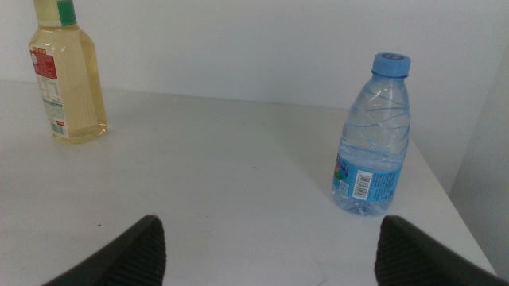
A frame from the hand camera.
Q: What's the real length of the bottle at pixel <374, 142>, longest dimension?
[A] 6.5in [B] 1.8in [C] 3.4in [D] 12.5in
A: [A] 6.5in
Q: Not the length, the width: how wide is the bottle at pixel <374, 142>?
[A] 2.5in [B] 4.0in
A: [A] 2.5in
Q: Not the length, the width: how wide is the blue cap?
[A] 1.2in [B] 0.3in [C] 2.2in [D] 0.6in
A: [A] 1.2in
